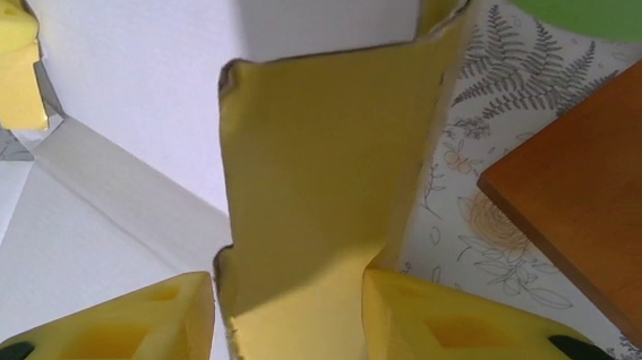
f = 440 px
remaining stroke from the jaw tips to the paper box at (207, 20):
3.0in.
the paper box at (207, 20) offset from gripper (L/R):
Left 1.0in.
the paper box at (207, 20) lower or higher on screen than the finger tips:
Higher.
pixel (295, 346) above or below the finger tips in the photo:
Below.
